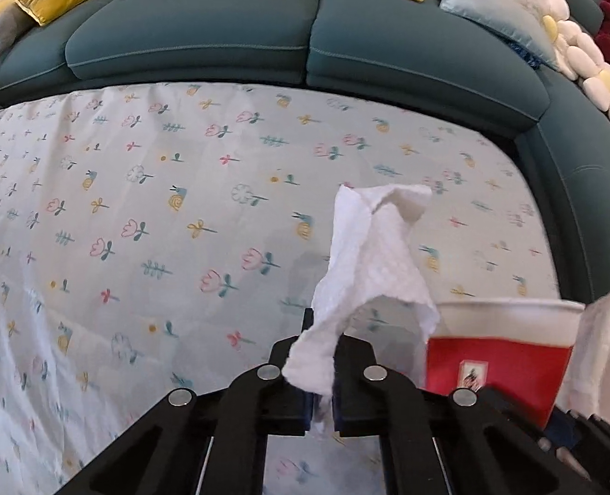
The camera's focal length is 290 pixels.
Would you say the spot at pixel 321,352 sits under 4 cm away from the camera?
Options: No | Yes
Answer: No
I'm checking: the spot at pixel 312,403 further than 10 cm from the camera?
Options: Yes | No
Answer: No
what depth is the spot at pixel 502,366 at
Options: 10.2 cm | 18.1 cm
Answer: 10.2 cm
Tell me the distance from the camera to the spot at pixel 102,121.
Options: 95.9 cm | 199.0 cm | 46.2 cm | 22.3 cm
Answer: 22.3 cm
